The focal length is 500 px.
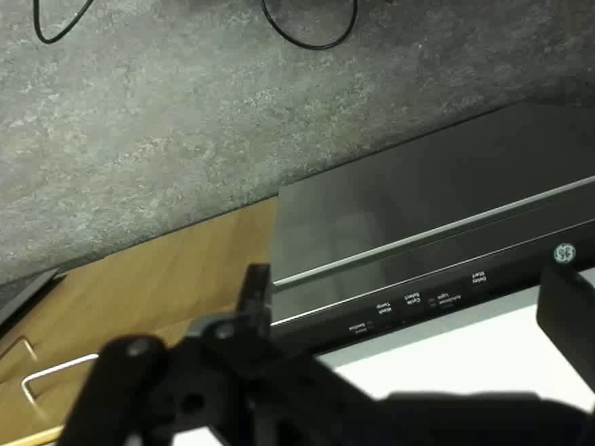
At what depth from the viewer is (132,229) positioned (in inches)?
51.82

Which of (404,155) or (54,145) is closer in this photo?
(404,155)

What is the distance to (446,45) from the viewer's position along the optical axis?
1.177 m

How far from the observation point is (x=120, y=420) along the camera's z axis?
3.48 inches

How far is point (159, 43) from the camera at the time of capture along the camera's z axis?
117.3 cm

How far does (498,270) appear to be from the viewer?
0.479 m

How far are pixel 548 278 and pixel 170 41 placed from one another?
1.172 m

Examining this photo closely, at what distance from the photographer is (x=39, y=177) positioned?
4.165ft

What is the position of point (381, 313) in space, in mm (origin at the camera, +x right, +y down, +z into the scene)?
(84, 90, 498)

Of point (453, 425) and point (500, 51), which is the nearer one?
point (453, 425)

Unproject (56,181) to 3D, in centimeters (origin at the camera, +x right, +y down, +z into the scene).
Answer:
(-61.1, -10.6, 127.4)

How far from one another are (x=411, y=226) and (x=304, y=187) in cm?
43.0

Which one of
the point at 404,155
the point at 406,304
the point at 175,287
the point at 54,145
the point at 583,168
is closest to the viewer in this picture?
the point at 406,304

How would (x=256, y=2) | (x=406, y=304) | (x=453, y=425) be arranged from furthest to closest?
(x=256, y=2) > (x=406, y=304) > (x=453, y=425)

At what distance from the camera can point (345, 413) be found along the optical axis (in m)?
0.083

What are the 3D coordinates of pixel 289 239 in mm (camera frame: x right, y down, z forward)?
(-12, 25, 744)

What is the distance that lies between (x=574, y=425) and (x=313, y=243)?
1.982ft

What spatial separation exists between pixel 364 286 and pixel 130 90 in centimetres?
92.3

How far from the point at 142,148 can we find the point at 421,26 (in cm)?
73.8

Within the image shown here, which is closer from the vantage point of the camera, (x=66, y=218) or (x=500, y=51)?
(x=500, y=51)

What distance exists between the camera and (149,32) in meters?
1.165

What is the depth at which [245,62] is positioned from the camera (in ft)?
3.891

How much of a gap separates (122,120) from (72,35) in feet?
0.717
